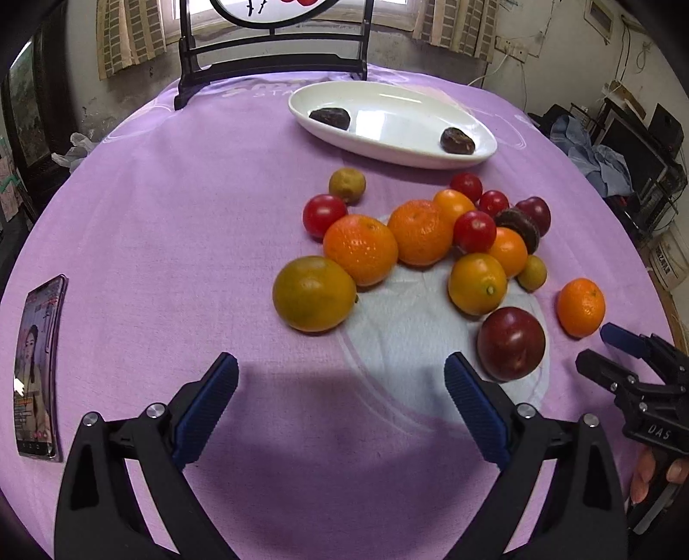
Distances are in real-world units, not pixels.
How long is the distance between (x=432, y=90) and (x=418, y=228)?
0.444 meters

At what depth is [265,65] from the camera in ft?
1.187

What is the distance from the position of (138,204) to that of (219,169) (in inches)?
3.39

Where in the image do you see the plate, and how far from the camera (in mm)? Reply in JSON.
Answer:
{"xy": [388, 149], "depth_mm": 195}

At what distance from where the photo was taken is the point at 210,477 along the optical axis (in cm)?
9.3

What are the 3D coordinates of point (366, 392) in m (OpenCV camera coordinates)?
(0.013, 0.054, 0.125)

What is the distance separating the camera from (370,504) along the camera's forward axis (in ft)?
0.305

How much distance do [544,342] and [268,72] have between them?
567 millimetres

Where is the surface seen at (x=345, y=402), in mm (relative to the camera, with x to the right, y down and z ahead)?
(2, 59, 121)

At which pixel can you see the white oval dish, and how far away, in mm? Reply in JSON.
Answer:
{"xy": [390, 125], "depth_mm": 284}

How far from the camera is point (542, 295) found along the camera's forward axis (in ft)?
0.554

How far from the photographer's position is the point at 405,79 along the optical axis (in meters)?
0.433

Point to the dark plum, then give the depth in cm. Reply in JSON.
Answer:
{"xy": [511, 343], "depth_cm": 11.1}

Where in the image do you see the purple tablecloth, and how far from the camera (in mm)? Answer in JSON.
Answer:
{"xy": [172, 241], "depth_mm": 166}

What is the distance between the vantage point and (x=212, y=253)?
0.164 metres

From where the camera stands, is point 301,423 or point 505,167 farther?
point 505,167

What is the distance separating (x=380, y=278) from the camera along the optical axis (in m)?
0.147

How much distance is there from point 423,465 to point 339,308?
9.1 centimetres

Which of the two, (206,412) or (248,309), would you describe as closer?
(206,412)

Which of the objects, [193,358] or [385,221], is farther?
[385,221]

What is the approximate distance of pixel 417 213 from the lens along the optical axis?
15.5 centimetres
